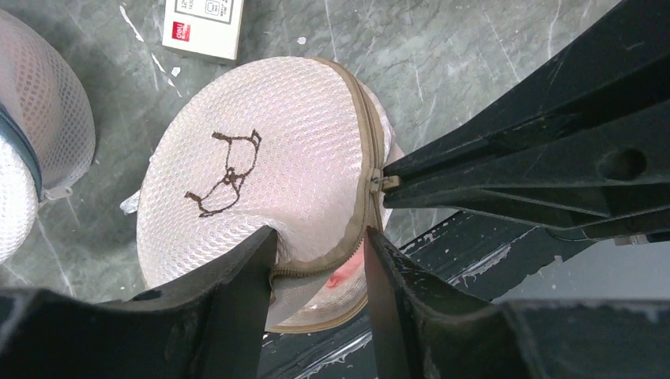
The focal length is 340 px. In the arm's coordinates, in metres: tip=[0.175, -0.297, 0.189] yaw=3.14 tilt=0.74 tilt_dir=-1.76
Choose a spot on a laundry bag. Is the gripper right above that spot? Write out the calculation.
Laundry bag: pixel (275, 149)
Going straight down, the gripper lands at: (320, 231)
Gap right in the image ≈ -0.019 m
Gap up in the image ≈ 0.035 m
Image right, in the arm's axes = (cos(yaw), sin(yaw)) = (cos(3.14), sin(3.14)) = (-1.000, 0.002)
Image up, in the arm's axes = (-sin(yaw), cos(yaw)) = (-0.002, -1.000)
Move = gap right × image right + gap up × image up = -0.019 × (-1.000, 0.002) + 0.035 × (-0.002, -1.000) = (0.019, -0.035) m
Goal = tip + move = (0.175, -0.297) + (0.019, -0.035) = (0.194, -0.332) m
Length of the move = √(0.019² + (-0.035)²) = 0.040 m
Lined up (within 0.02 m)? 0.040 ≥ 0.02, so no
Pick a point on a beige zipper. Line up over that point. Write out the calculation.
Beige zipper: pixel (324, 264)
Going straight down, the gripper lands at: (320, 231)
Gap right in the image ≈ -0.001 m
Gap up in the image ≈ -0.007 m
Image right, in the arm's axes = (cos(yaw), sin(yaw)) = (cos(3.14), sin(3.14)) = (-1.000, 0.002)
Image up, in the arm's axes = (-sin(yaw), cos(yaw)) = (-0.002, -1.000)
Move = gap right × image right + gap up × image up = -0.001 × (-1.000, 0.002) + (-0.007) × (-0.002, -1.000) = (0.001, 0.007) m
Goal = tip + move = (0.175, -0.297) + (0.001, 0.007) = (0.176, -0.290) m
Length of the move = √(0.001² + 0.007²) = 0.007 m
Lined up already (within 0.02 m)? 0.007 < 0.02, so yes
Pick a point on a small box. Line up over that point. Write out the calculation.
Small box: pixel (203, 21)
Going straight down, the gripper lands at: (320, 231)
Gap right in the image ≈ -0.072 m
Gap up in the image ≈ 0.127 m
Image right, in the arm's axes = (cos(yaw), sin(yaw)) = (cos(3.14), sin(3.14)) = (-1.000, 0.002)
Image up, in the arm's axes = (-sin(yaw), cos(yaw)) = (-0.002, -1.000)
Move = gap right × image right + gap up × image up = -0.072 × (-1.000, 0.002) + 0.127 × (-0.002, -1.000) = (0.072, -0.127) m
Goal = tip + move = (0.175, -0.297) + (0.072, -0.127) = (0.247, -0.424) m
Length of the move = √(0.072² + (-0.127)²) = 0.146 m
Lined up already (within 0.02 m)? 0.146 ≥ 0.02, so no
